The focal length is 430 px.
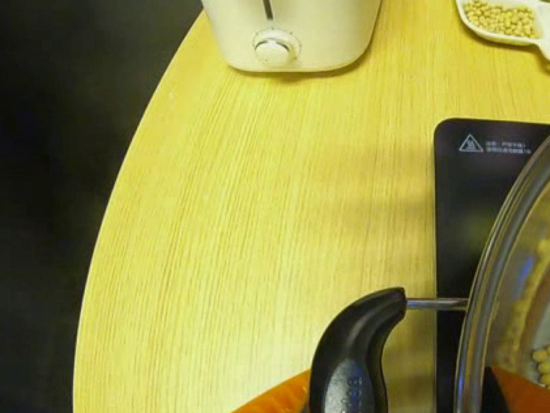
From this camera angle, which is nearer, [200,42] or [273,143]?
[273,143]

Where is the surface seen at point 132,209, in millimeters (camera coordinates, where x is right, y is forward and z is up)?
(-117, 327, -4)

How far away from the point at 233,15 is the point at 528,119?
0.841ft

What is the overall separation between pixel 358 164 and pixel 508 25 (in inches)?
8.67

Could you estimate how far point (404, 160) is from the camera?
0.290 metres

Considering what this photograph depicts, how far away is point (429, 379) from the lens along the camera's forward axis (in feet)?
0.678

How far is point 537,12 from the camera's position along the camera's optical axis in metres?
0.317

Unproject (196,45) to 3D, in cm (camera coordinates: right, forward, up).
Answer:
(-9.4, 41.0, 18.7)

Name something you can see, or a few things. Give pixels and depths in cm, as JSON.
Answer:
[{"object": "black induction cooktop", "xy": [486, 161], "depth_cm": 23.4}, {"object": "round wooden table", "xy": [251, 213], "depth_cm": 29.9}]

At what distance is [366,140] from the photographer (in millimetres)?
305

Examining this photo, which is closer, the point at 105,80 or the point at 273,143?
the point at 273,143

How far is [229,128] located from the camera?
1.121 feet

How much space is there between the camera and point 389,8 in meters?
0.377

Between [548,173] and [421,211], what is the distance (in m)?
0.151

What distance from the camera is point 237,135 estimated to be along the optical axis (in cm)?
33.6

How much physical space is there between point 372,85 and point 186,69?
7.41 inches

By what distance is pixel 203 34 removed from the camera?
1.368 ft

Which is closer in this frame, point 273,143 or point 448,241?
point 448,241
